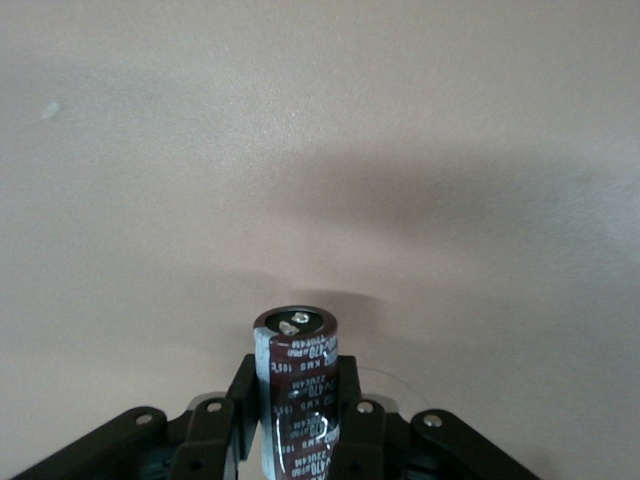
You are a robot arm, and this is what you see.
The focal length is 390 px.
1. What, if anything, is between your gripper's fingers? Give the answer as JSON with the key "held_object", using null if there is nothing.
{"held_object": "electrolytic capacitor"}
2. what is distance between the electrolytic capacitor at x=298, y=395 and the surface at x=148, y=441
Approximately 4.7 centimetres.
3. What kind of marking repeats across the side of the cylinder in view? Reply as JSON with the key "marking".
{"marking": "rows of white printed text"}
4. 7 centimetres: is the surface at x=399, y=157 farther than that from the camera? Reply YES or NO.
YES.
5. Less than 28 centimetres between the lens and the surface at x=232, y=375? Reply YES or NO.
YES.
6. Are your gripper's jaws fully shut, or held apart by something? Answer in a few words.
Held apart by an object
